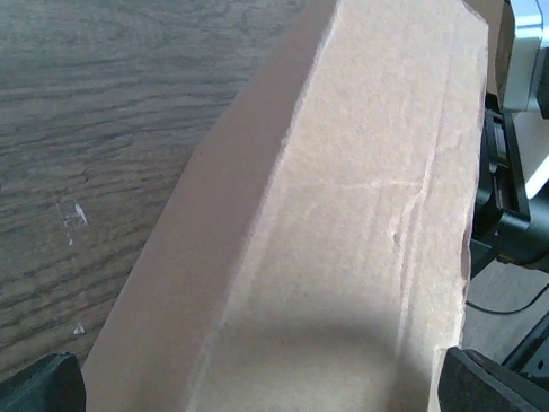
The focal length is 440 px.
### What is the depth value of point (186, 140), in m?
approx. 0.301 m

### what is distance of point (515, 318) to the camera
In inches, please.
approx. 20.0 in

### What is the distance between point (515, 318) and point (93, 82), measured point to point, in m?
approx. 0.499 m

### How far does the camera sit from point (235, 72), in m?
approx. 0.345 m

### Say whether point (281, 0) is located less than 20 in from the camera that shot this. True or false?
true

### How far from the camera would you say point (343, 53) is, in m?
approx. 0.123 m

